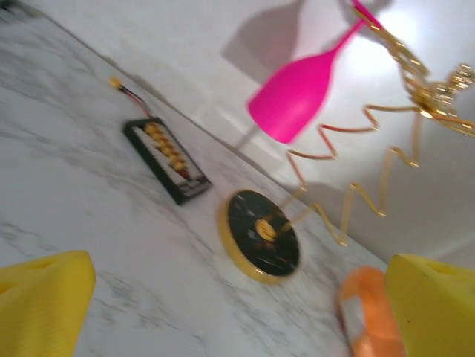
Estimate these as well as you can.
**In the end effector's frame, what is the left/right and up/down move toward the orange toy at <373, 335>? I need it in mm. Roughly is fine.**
186mm to the right, 314mm down

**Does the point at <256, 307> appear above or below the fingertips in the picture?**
Below

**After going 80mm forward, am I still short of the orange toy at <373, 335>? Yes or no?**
Yes

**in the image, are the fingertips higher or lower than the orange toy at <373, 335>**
Higher

